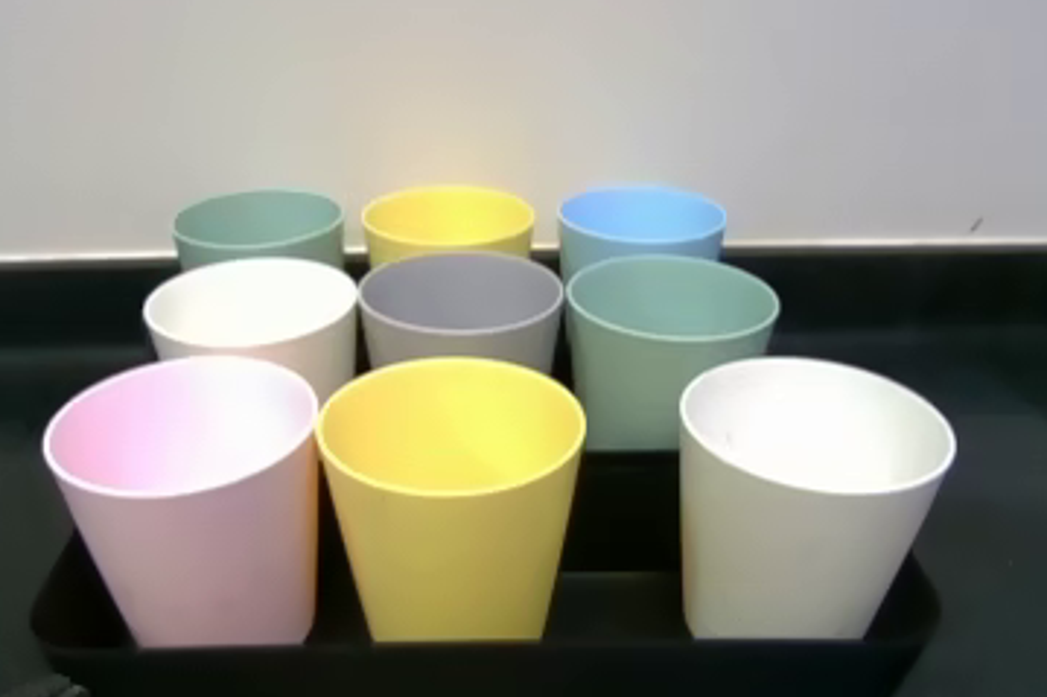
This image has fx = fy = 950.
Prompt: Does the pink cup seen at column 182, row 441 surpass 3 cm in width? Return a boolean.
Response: True

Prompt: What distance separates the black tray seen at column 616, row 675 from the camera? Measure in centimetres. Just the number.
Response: 26

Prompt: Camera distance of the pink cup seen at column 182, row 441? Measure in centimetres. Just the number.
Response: 29

